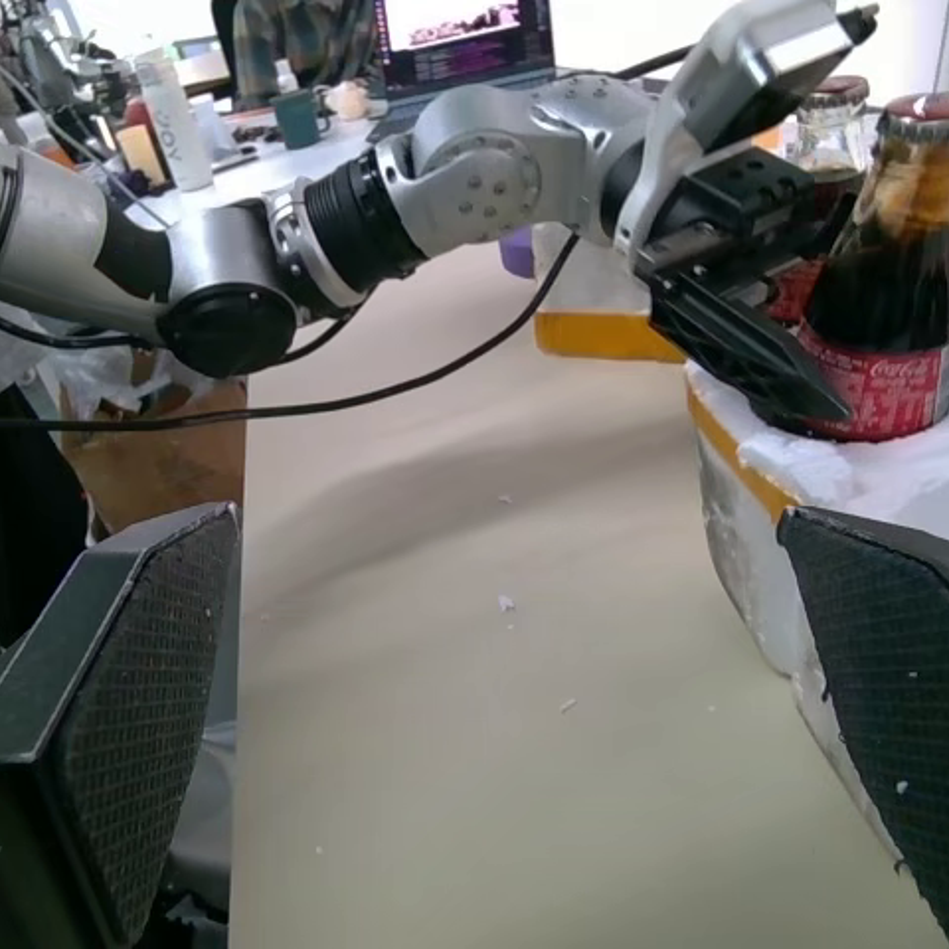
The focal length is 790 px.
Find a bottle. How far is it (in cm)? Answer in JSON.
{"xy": [884, 317], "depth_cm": 24.1}
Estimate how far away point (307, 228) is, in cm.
37.1
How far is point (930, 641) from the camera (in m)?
0.072
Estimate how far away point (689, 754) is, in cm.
30.2
